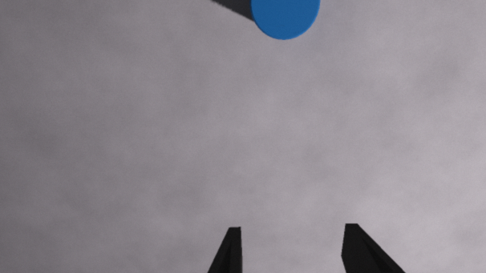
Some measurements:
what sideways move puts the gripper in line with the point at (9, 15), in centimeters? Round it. left: 16
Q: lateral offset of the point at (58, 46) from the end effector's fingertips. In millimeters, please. left: 132
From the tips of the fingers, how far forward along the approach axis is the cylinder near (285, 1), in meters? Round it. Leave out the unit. 0.12
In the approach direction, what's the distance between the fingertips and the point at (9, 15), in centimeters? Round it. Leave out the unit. 16
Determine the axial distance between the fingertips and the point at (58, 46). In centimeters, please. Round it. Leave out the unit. 16
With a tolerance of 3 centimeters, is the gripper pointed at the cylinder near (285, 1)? No
